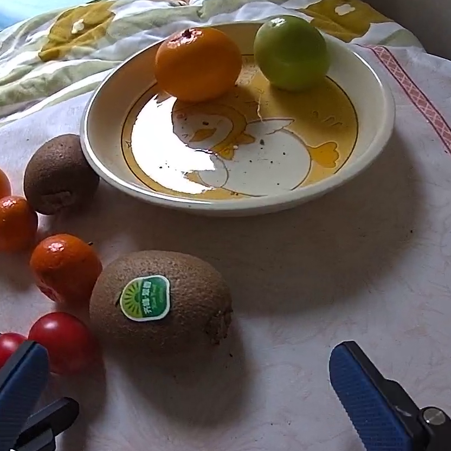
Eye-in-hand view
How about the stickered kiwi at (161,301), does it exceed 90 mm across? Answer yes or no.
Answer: No
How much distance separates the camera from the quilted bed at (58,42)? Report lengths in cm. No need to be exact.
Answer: 75 cm
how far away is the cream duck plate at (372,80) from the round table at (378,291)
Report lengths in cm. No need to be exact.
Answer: 13 cm
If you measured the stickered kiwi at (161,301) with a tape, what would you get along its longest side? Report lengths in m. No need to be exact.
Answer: 0.06 m
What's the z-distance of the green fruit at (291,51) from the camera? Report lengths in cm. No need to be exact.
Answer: 18 cm
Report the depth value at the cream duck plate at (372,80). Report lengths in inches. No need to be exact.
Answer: 7 in
